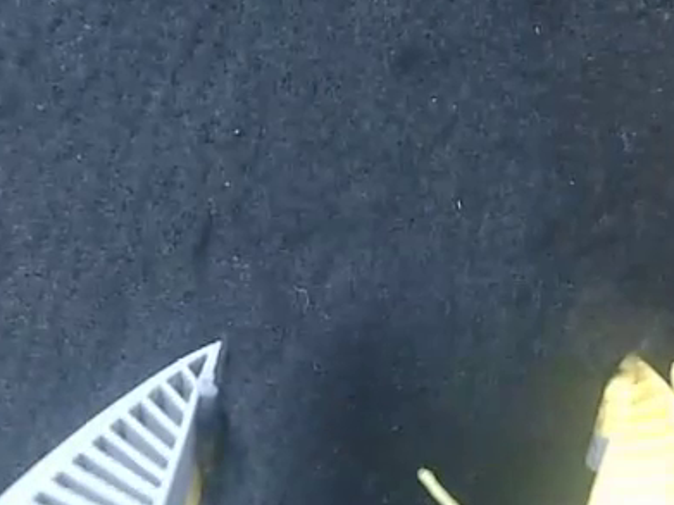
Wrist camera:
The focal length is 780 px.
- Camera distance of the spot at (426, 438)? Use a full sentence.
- The z-distance from the camera to the spot at (426, 438) is 16.1 cm.
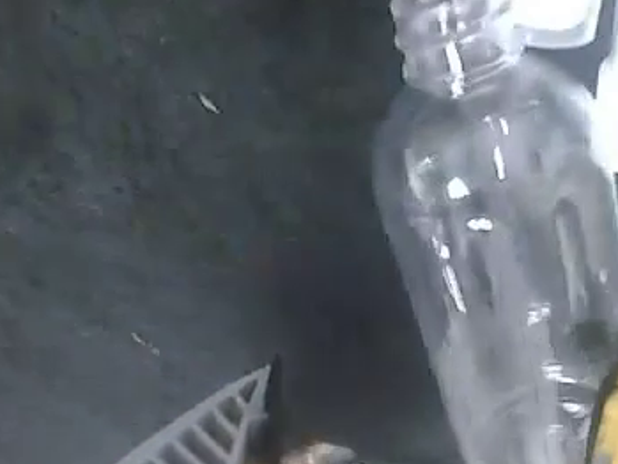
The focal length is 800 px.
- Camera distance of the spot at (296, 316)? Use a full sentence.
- The z-distance from the camera to the spot at (296, 316) is 19.2 cm.
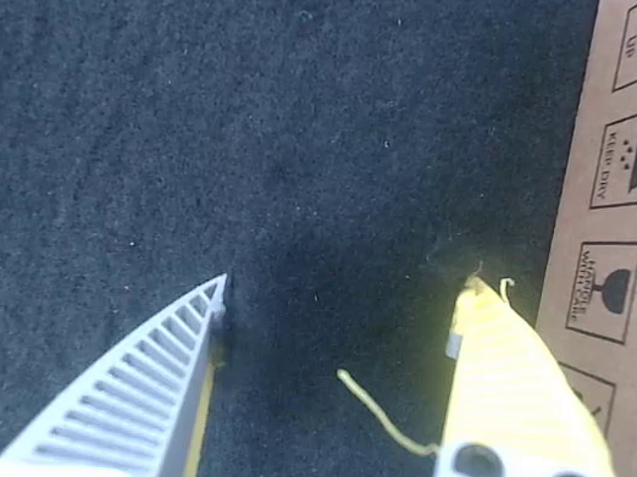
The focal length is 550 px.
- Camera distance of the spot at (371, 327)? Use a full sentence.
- The z-distance from the camera to the spot at (371, 327) is 15.3 cm.
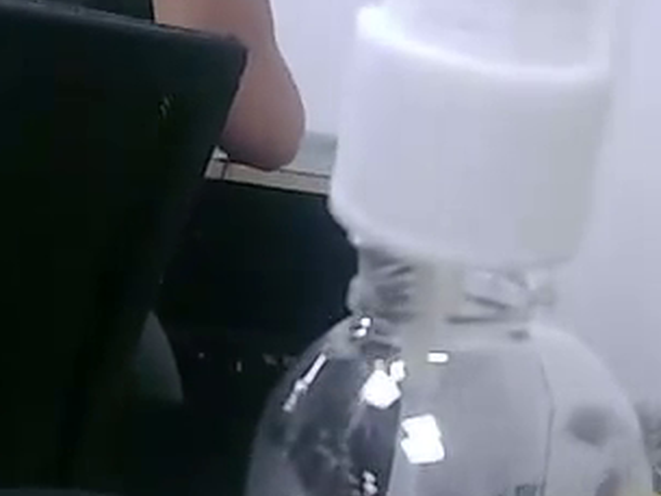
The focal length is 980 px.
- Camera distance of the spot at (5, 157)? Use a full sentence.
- The z-distance from the camera to the spot at (5, 157) is 51.2 cm.
